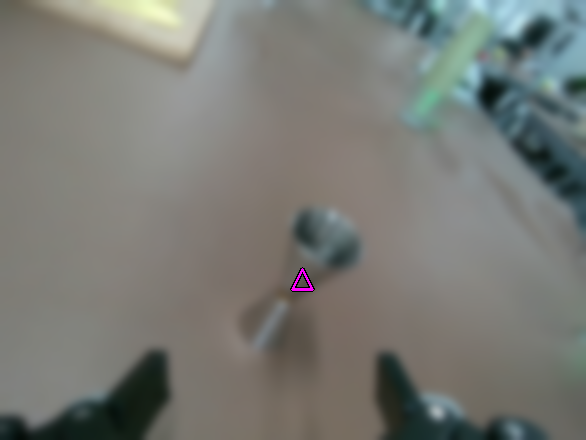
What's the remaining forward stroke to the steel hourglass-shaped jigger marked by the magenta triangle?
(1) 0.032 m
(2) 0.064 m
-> 2
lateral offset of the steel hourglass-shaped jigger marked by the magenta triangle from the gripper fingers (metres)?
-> 0.014 m right
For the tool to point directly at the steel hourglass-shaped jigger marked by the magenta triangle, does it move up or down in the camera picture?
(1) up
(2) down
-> 1
